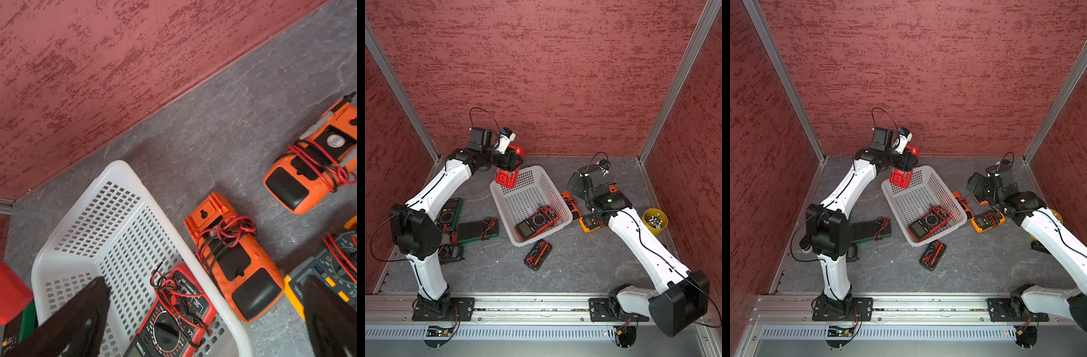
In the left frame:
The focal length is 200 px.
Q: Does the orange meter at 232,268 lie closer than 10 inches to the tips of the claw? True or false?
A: true
